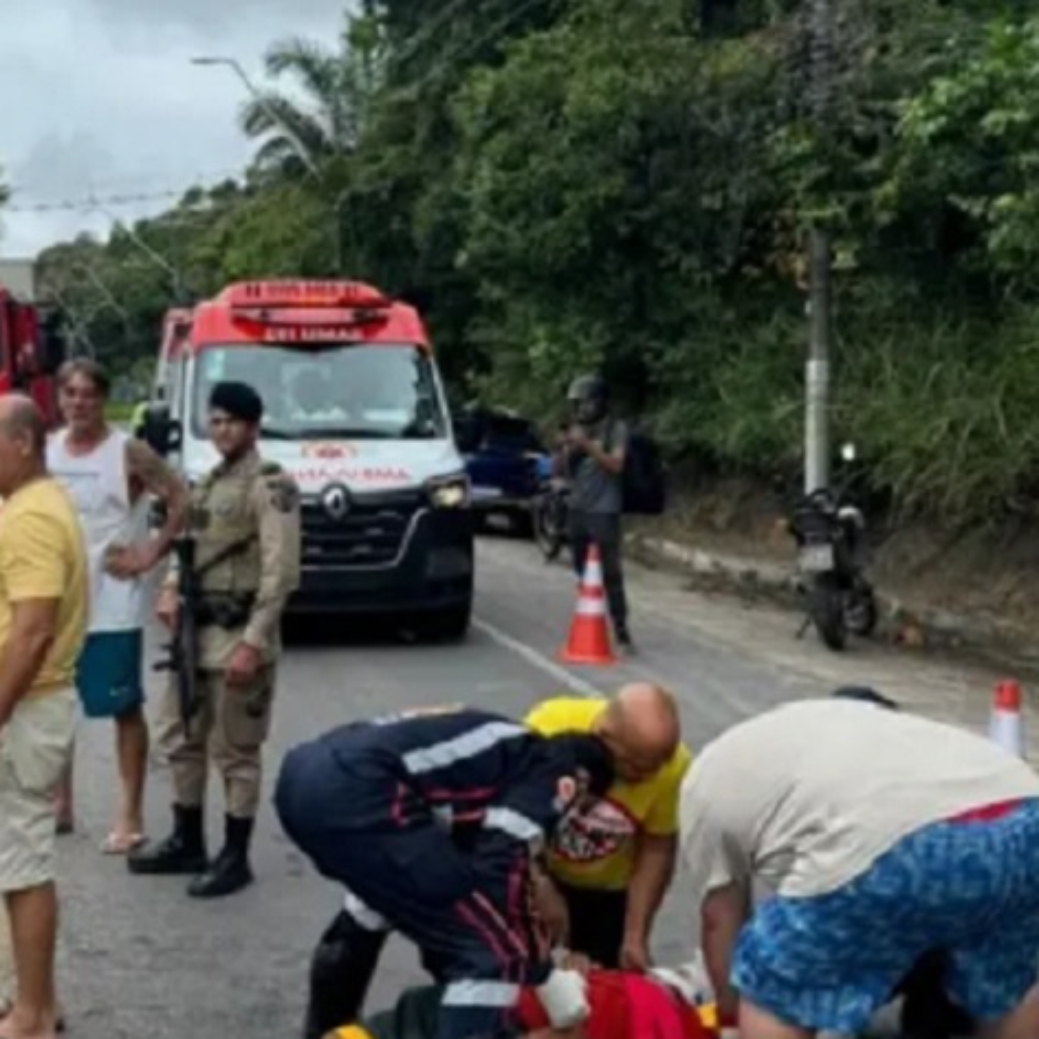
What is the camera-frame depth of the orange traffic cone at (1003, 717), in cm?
805.5
